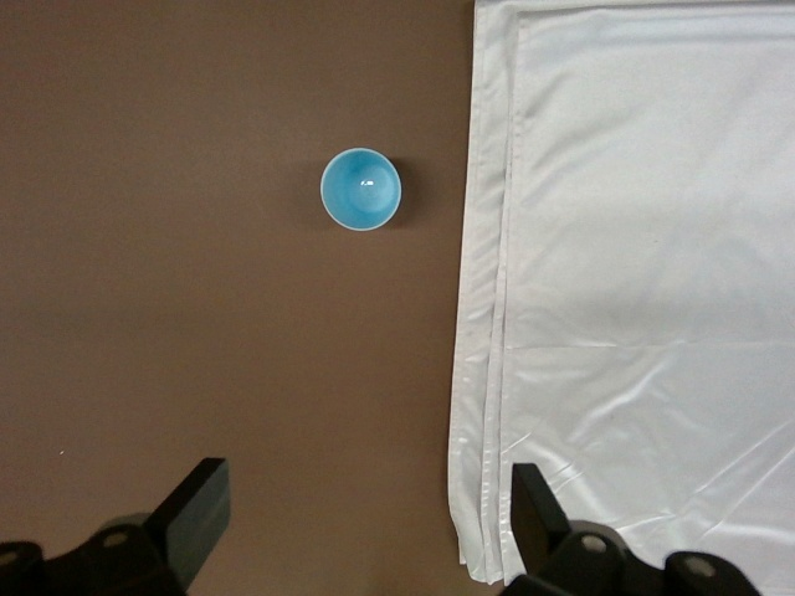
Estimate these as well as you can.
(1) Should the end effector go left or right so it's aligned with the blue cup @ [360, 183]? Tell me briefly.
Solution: The blue cup @ [360, 183] lies to the gripper's left.
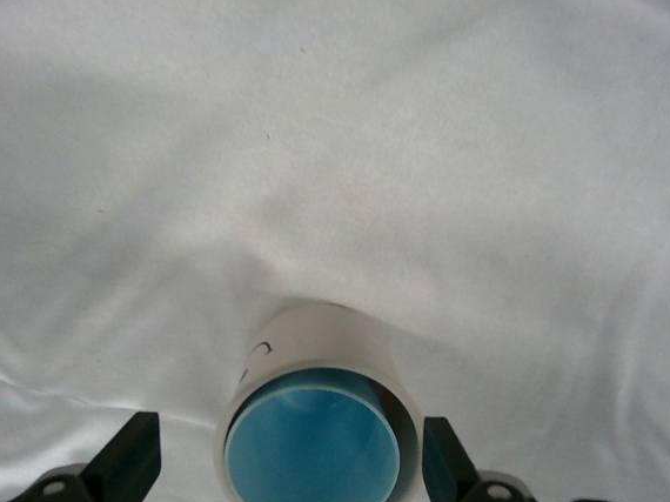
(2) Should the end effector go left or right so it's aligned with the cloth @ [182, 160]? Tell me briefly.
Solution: The cloth @ [182, 160] lies to the gripper's left.
